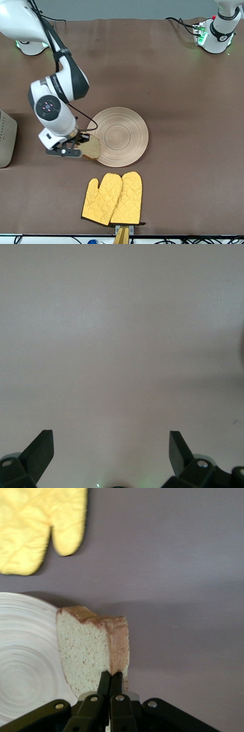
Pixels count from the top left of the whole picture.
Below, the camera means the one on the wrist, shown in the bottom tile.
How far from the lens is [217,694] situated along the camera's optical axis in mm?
328

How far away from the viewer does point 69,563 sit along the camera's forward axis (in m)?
0.31

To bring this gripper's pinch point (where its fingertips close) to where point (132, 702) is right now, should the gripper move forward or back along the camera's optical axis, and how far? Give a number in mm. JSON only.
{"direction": "back", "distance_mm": 44}

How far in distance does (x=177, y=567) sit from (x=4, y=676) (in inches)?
12.32

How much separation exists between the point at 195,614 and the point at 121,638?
20.3 centimetres

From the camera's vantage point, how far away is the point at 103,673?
6.12 inches

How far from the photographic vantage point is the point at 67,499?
10.96 inches

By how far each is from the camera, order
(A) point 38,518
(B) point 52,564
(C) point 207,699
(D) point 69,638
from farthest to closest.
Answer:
1. (C) point 207,699
2. (B) point 52,564
3. (A) point 38,518
4. (D) point 69,638

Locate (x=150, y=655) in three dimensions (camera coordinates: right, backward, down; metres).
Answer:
(0.046, -0.321, 0.074)

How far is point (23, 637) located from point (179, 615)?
24.0 centimetres

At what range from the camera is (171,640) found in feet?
1.04

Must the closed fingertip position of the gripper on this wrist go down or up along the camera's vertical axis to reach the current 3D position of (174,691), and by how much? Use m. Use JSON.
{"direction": "down", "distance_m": 0.077}

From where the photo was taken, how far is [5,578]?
1.016 feet

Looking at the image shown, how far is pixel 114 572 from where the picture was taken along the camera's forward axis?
307mm

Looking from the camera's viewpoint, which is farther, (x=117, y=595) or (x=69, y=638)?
(x=117, y=595)

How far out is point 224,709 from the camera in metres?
0.33

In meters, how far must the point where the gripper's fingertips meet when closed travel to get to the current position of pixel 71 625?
0.07

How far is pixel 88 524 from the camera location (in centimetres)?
29.9

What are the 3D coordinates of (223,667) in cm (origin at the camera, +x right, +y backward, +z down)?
(16.9, -32.3, 9.6)

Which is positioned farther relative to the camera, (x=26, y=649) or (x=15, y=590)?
(x=15, y=590)

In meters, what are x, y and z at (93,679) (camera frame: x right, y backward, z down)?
(-0.025, -0.172, 0.061)

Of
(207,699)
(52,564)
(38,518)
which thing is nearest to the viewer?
(38,518)

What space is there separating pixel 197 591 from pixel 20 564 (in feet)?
0.89

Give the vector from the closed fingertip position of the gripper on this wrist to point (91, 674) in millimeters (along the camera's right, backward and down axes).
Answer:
(-19, -10, -4)

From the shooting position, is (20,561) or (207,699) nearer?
(20,561)

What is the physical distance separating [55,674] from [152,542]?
0.813 feet

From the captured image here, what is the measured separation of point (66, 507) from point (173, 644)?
262mm
